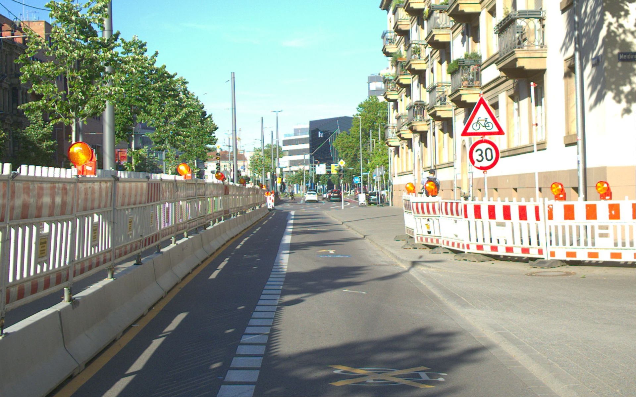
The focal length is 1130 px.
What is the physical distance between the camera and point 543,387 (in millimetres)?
8823

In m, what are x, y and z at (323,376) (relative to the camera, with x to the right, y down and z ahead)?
(0.06, 1.46, 9.16)

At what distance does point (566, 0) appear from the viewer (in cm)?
2791

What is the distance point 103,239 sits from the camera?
10607mm

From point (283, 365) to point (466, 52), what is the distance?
38.1 metres

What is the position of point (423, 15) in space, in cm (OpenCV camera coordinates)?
(579, -958, 6115)

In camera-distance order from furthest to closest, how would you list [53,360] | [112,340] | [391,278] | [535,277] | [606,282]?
[391,278], [535,277], [606,282], [112,340], [53,360]

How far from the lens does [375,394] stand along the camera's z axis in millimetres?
8323

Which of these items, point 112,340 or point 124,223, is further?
point 124,223

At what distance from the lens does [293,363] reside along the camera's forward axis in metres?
9.79

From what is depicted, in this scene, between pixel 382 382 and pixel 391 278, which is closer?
pixel 382 382

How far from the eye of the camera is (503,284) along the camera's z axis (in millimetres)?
16724

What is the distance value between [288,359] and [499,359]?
1.89 meters

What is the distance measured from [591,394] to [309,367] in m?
2.49

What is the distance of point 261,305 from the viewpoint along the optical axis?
1432 cm

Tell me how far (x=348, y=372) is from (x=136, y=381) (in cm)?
176

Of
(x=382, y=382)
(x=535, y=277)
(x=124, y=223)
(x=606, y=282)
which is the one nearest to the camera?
(x=382, y=382)

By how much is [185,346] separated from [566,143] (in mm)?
19204

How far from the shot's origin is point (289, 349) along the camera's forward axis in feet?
34.8

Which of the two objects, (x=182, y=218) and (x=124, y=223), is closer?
(x=124, y=223)

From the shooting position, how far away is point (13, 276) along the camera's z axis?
7.42 m

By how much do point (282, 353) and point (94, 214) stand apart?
211 centimetres

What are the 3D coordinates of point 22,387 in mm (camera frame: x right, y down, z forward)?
(-1923, 1255, 7424)
